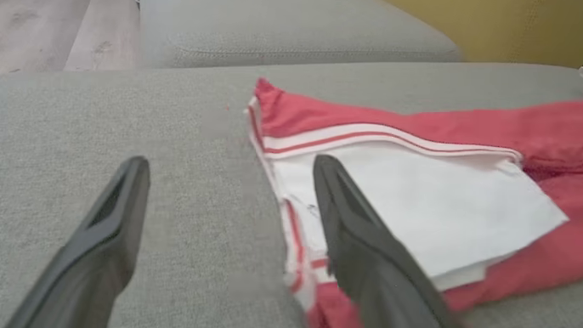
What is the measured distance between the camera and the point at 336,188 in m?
0.094

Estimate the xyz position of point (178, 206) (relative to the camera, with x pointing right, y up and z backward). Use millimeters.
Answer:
(-65, -24, -234)

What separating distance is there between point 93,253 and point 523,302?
0.225 m

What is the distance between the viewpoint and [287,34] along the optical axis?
661mm

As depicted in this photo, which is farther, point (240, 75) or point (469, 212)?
point (240, 75)

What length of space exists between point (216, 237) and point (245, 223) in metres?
0.019

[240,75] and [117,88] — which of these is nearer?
[117,88]

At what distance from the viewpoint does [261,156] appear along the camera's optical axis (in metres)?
0.282

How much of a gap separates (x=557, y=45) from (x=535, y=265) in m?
0.664

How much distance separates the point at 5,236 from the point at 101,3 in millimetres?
2080

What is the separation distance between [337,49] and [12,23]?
5.173 feet

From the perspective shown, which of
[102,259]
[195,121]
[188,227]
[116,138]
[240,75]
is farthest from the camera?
[240,75]

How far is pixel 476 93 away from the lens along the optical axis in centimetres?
44.8

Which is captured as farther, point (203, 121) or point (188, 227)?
point (203, 121)

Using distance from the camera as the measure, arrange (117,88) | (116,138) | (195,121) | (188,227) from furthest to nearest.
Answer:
(117,88)
(195,121)
(116,138)
(188,227)

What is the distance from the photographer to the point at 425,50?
0.730m

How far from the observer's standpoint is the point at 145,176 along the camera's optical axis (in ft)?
0.311

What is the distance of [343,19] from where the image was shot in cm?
73.2

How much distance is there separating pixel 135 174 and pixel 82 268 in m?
0.028

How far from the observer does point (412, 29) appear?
2.508ft

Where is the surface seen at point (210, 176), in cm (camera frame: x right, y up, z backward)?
(-5.1, -0.8, -26.0)

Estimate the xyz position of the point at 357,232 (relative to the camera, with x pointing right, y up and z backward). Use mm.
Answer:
(12, -13, -82)

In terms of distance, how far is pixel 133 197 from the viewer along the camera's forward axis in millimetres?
85
